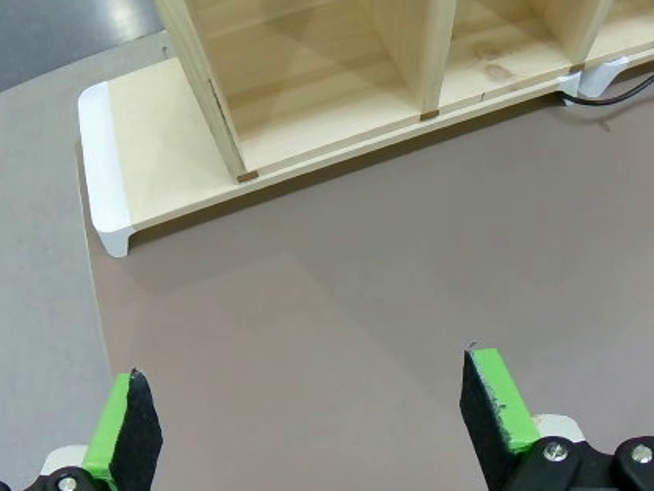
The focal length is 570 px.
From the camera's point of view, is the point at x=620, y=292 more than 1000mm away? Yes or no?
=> No
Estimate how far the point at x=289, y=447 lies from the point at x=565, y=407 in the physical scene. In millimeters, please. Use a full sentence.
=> Measured in 3D, the distance from the point at x=565, y=407 to the point at x=289, y=447 is 264mm.
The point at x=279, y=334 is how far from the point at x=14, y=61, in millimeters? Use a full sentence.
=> Between the point at x=14, y=61 and the point at x=279, y=334, the distance is 1817mm.
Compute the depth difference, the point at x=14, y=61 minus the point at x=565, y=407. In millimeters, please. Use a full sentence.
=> From the camera, the point at x=14, y=61 is more distant than the point at x=565, y=407 by 1288mm.
